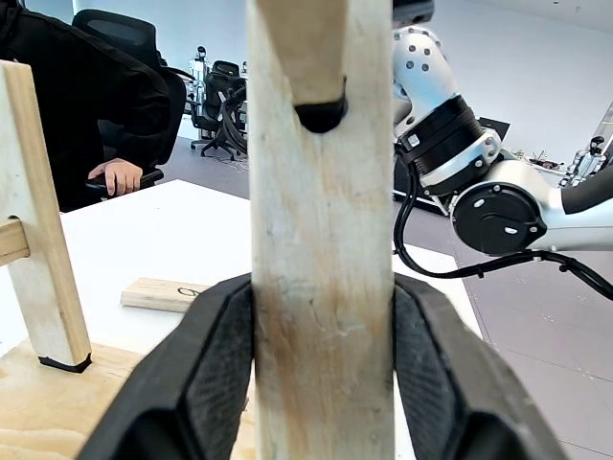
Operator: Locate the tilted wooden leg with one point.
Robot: (x=320, y=239)
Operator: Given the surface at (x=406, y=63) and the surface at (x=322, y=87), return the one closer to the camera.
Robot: I'd say the surface at (x=322, y=87).
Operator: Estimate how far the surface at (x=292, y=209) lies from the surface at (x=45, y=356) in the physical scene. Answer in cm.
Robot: 28.0 centimetres or so.
